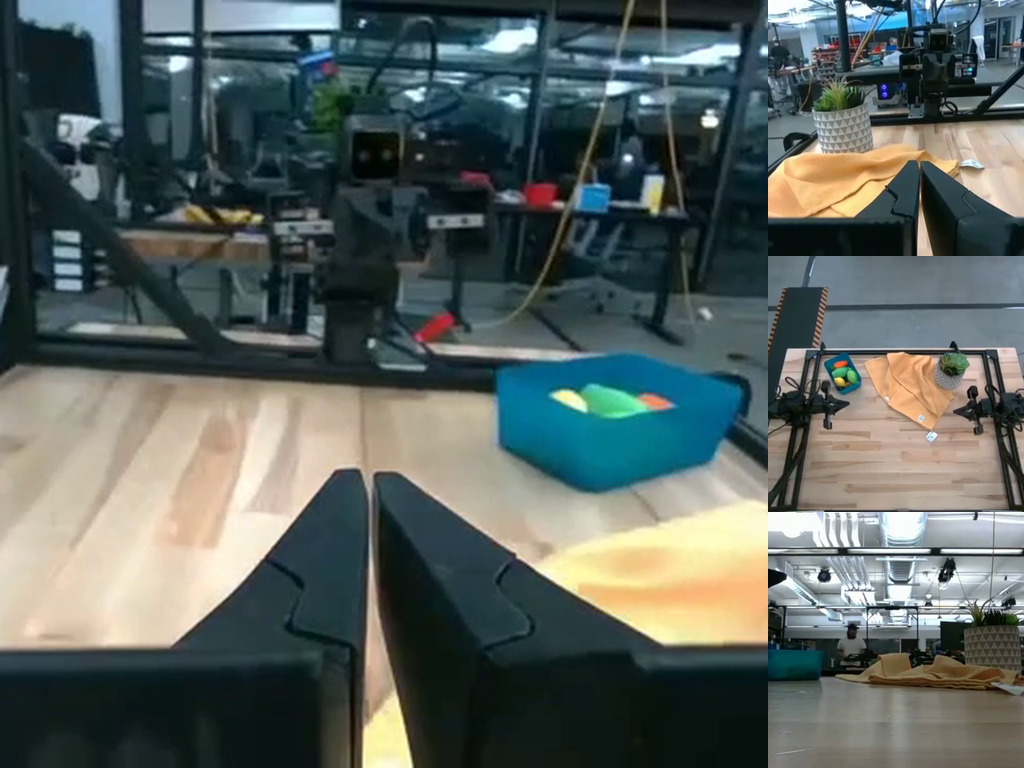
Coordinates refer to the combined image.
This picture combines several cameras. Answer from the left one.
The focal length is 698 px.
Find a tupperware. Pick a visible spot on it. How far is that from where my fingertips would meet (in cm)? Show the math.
Where the fingertips would meet: at (384, 500), depth: about 10.9 cm
Tupperware: at (611, 421), depth: about 50.9 cm
Forward = object depth - fingertip depth = 50.9 - 10.9 = 40.0 cm
Right of the fingertips: about 20.5 cm
Down from the fingertips: about 1.0 cm
Straight-line distance = sqrt(forward^2 + right^2 + down^2) = sqrt(40.0^2 + 20.5^2 + 1.0^2) = 45.0 cm
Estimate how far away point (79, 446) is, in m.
0.56
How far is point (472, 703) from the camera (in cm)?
6.4
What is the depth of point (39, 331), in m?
0.78
